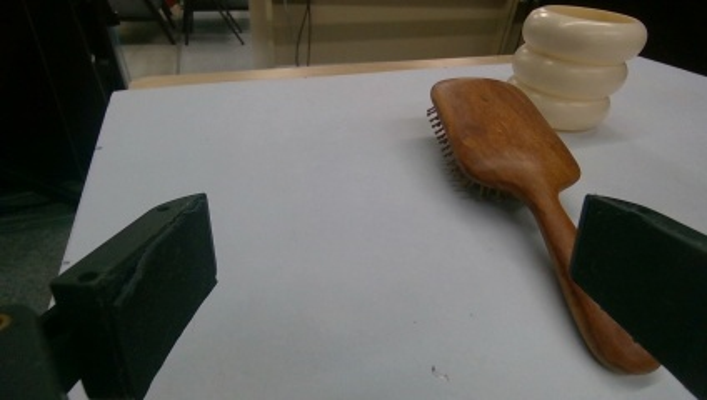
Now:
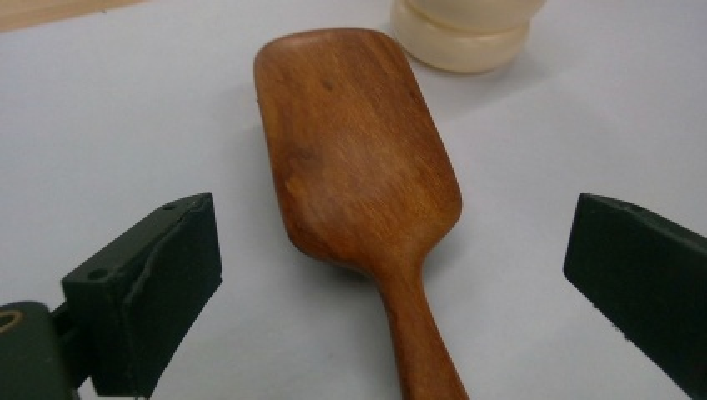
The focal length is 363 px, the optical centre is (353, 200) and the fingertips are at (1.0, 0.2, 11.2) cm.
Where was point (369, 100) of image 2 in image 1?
[512, 109]
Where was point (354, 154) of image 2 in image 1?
[506, 130]
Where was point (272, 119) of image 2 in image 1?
[449, 113]
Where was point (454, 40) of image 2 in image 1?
[554, 104]
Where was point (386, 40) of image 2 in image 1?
[516, 87]
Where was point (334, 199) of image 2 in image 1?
[497, 148]
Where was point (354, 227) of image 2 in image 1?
[512, 163]
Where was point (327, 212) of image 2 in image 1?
[493, 154]
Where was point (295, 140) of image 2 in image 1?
[467, 122]
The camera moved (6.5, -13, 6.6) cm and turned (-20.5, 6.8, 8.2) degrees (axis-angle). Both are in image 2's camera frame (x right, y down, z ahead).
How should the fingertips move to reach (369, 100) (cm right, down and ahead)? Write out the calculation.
Match in image 1: (512, 109)
Lens distortion: small
Without the rotation = (512, 109) rotated by (20.5, -6.8, -8.2) degrees = (460, -65)
Disparity in y = -65 - 100 = -165 px
Pixels from centre = -65 - 200 = -265 px
Depth = (focal length * move down - pixels from centre * move ahead) / disparity = (363 * (-13) - (-265) * 6.6) / (-165) = (-4719 - (-1749)) / (-165) = -2970 / (-165) = 18.0 cm
Right of the camera = (x - centre x) * depth / focal length = (369 - 353) * 18.0 / 363 = 0.8 cm
Down from the camera = (y - centre y) * depth / focal length = (100 - 200) * 18.0 / 363 = -5.0 cm
Offset = (right, down, depth) - fingertips = (0.8, -5.0, 18.0) - (1.0, 0.2, 11.2) = (-0.2, -5.2, 6.8) cm
Is that point where the fingertips would close? no
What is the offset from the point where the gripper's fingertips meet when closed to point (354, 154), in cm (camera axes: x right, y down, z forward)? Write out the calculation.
Match in image 1: (506, 130)
Lens distortion: small
Without the rotation = (506, 130) rotated by (20.5, -6.8, -8.2) degrees = (454, -37)
Disparity in y = -37 - 154 = -191 px
Pixels from centre = -37 - 200 = -237 px
Depth = (focal length * move down - pixels from centre * move ahead) / disparity = (363 * (-13) - (-237) * 6.6) / (-191) = (-4719 - (-1564.2)) / (-191) = -3154.8 / (-191) = 16.5 cm
Right of the camera = (x - centre x) * depth / focal length = (354 - 353) * 16.5 / 363 = 0.0 cm
Down from the camera = (y - centre y) * depth / focal length = (154 - 200) * 16.5 / 363 = -2.1 cm
Offset = (right, down, depth) - fingertips = (0.0, -2.1, 16.5) - (1.0, 0.2, 11.2) = (-1.0, -2.3, 5.3) cm
Is that point where the fingertips would close? no
